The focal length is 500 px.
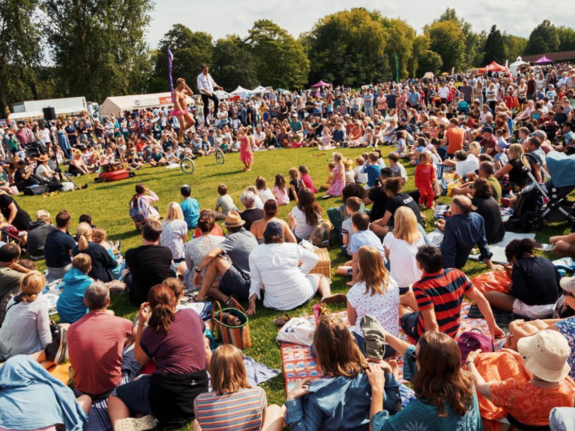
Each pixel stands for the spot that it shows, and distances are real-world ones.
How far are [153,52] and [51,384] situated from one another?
51.6 m

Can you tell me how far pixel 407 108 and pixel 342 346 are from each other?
75.3 feet

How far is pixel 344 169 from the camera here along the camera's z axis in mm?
12498

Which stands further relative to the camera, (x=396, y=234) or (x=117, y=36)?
(x=117, y=36)

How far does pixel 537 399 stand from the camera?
134 inches

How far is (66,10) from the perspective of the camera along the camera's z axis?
128ft

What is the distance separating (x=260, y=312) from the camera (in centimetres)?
672

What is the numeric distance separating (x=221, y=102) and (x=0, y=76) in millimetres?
18950

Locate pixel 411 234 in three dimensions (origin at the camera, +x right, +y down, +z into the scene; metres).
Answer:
(1.50, 0.21, 6.00)

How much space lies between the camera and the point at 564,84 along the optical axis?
25.0m

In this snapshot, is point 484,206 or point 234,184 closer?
point 484,206

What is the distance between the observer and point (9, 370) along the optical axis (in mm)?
4126

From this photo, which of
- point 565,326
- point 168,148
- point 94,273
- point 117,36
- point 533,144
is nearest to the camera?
point 565,326

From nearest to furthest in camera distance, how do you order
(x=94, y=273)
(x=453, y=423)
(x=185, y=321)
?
1. (x=453, y=423)
2. (x=185, y=321)
3. (x=94, y=273)

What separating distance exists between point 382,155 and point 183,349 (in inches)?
602

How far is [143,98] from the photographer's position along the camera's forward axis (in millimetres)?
41359

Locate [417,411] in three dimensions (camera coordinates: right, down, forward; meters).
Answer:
(0.78, 1.16, 3.04)

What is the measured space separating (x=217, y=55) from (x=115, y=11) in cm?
3104

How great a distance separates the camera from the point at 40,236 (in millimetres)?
9382

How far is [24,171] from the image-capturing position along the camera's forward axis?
57.4 feet

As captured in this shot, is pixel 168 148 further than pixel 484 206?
Yes

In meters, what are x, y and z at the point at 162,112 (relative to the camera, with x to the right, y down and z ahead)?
(-7.35, -6.15, 29.91)

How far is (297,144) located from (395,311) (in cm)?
1954
